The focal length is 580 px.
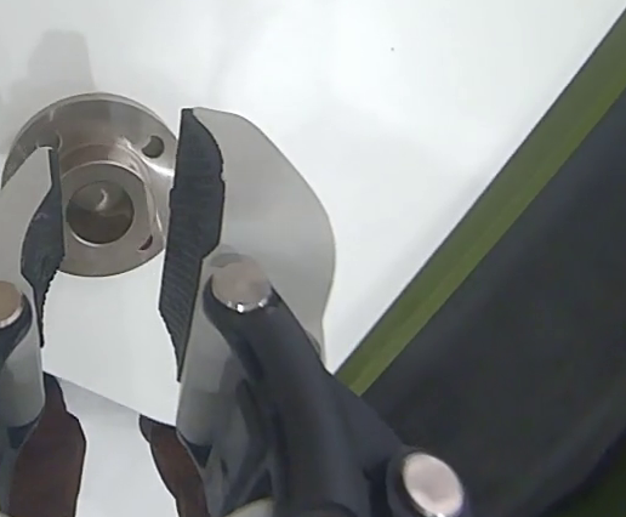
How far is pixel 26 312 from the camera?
0.253 ft

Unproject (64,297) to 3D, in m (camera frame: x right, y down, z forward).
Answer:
(-0.078, 0.015, 0.177)

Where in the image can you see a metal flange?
[101,205]

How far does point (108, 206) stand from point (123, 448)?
91.0 centimetres

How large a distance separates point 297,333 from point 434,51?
128 mm

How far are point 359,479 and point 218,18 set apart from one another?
0.12 m

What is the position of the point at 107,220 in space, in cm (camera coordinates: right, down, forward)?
(-5.9, -1.0, 16.1)

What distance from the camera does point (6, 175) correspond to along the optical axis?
0.15 metres

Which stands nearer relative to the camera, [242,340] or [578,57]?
[242,340]

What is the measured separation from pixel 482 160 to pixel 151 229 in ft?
0.37

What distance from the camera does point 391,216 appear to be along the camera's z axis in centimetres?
21.0

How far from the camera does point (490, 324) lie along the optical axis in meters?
0.54

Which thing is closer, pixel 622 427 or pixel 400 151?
pixel 400 151

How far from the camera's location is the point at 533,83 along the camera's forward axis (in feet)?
0.67

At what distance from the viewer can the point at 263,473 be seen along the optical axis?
0.08 meters

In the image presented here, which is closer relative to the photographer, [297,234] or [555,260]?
[297,234]

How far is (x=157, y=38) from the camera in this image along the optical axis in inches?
5.97

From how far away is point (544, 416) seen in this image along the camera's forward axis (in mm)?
624
